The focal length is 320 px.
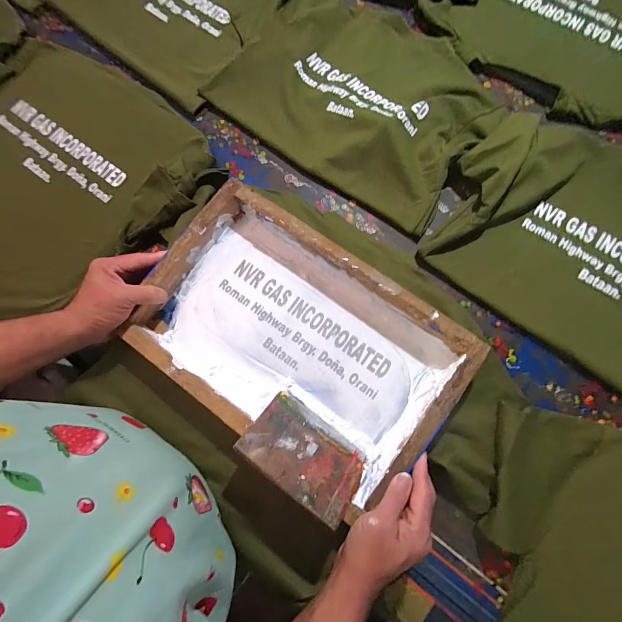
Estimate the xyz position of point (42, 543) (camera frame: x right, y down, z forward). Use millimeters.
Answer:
(-173, 150, 208)

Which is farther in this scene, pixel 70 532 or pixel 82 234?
pixel 82 234

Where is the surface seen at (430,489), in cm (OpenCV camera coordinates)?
(14.2, 21.2, 37.9)

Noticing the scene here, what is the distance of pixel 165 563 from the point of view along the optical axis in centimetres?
26.6

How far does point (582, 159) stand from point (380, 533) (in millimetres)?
605

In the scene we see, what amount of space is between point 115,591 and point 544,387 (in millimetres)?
527

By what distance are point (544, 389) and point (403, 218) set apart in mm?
323

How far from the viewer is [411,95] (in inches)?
23.10

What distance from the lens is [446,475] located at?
1.322ft

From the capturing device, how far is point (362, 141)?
53.2cm

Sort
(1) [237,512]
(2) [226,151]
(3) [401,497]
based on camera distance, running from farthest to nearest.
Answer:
(2) [226,151] → (1) [237,512] → (3) [401,497]

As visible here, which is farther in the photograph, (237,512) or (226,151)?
(226,151)

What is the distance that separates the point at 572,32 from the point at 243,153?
623mm

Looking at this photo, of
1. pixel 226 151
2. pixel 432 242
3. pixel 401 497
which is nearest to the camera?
pixel 401 497

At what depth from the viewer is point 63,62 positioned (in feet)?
1.984

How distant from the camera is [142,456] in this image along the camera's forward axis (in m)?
0.345

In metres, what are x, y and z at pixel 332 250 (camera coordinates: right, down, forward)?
(0.030, -0.083, 0.445)

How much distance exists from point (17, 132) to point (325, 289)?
0.611 meters

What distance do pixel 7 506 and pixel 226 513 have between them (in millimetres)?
266

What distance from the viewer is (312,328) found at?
0.468 m

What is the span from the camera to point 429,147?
0.522m

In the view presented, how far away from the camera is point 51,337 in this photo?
39.8 cm
